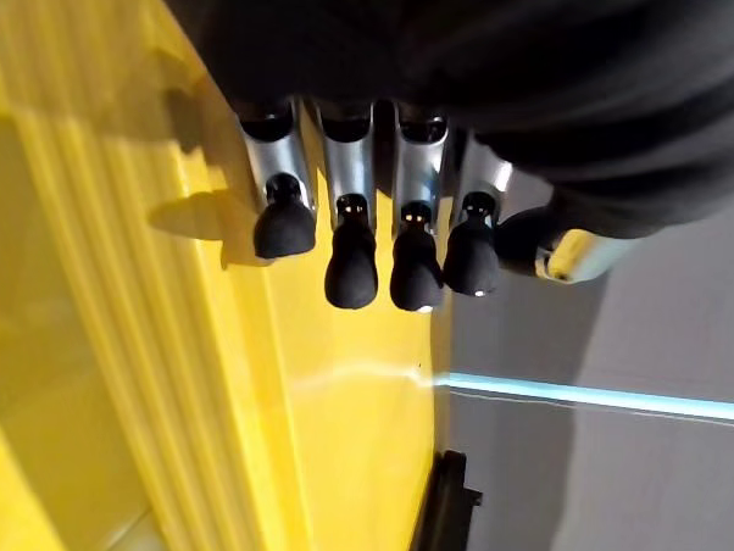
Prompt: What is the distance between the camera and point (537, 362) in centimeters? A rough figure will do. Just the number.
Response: 83

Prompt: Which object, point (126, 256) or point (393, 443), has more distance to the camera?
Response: point (393, 443)

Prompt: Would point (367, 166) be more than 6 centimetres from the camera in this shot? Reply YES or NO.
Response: YES

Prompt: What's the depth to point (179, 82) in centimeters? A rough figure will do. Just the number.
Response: 10

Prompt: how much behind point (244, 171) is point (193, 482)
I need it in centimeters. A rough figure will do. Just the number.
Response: 4

